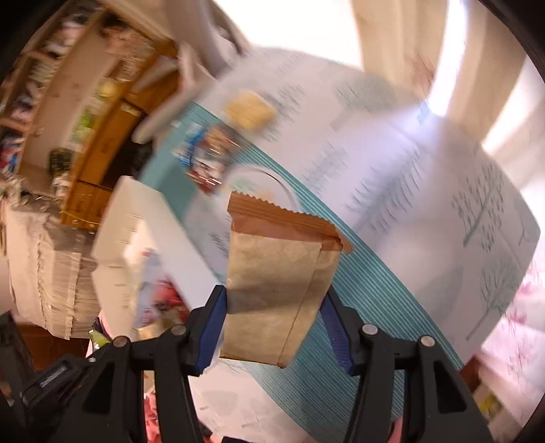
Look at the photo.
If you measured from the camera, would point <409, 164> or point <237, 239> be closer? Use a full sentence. Of point <409, 164> and point <237, 239>, nearest the camera position is point <237, 239>.
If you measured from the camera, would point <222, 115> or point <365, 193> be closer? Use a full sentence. Of point <222, 115> and point <365, 193>, nearest the camera position is point <365, 193>.
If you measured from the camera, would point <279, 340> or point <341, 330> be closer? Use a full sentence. Of point <279, 340> and point <341, 330>, nearest the camera position is point <341, 330>.
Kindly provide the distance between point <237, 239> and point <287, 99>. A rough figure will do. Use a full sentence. A string stretched from point <237, 239> to point <287, 99> would measure 0.30 m.
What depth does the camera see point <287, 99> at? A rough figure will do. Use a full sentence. Along the camera's viewing axis, point <287, 99> is 0.29 m out.
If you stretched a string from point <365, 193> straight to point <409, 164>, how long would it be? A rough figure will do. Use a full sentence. The direct distance between point <365, 193> and point <409, 164> works out to 0.07 m.
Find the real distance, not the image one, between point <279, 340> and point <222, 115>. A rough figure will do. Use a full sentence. The direct distance between point <279, 340> and point <222, 115> works out to 0.39 m.
